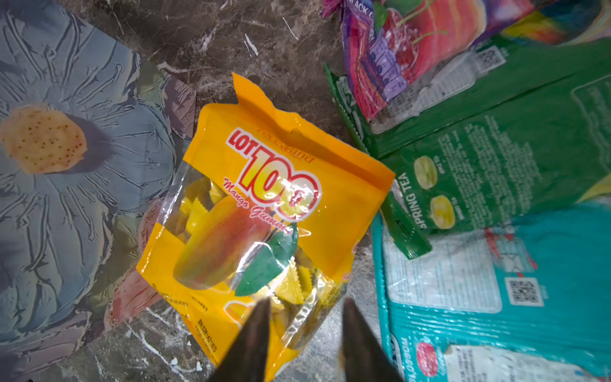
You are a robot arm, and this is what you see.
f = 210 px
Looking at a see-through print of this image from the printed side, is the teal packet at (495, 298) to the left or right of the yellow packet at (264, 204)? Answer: Right.
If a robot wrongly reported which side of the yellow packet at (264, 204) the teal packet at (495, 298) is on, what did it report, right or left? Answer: Left.
